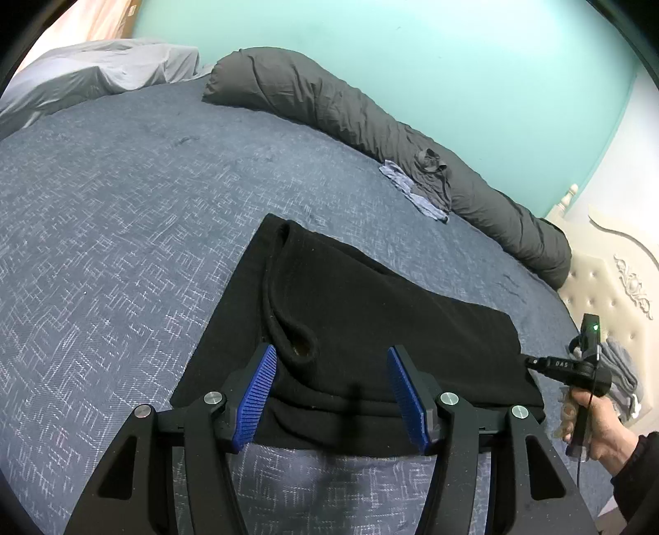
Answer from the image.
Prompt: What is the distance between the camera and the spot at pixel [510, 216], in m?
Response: 0.857 m

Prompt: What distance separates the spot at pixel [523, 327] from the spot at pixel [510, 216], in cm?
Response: 61.2 cm

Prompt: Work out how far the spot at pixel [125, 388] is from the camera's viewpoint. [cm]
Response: 10.7 cm

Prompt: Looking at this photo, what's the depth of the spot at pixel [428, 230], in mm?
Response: 560 mm

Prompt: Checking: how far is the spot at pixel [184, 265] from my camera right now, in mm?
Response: 190 mm

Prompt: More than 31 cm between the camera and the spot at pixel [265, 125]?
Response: Yes

